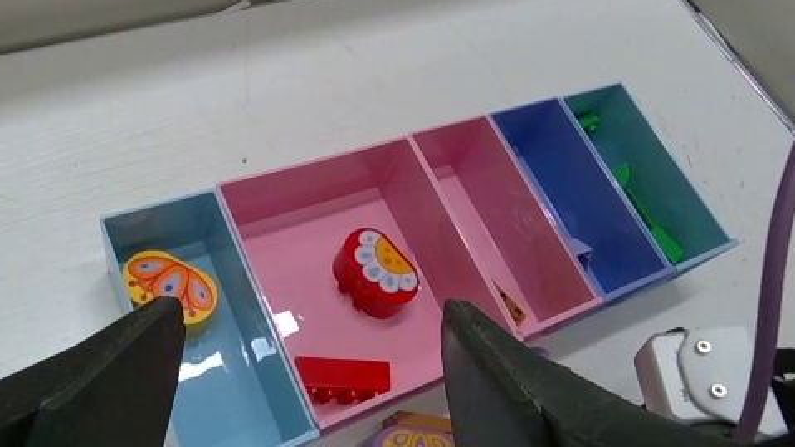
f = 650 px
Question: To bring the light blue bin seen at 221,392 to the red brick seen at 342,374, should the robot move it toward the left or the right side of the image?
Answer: right

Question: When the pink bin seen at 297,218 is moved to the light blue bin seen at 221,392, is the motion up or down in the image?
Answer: down

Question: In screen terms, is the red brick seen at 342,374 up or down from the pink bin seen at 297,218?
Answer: down

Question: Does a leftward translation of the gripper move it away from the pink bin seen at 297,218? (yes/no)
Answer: no

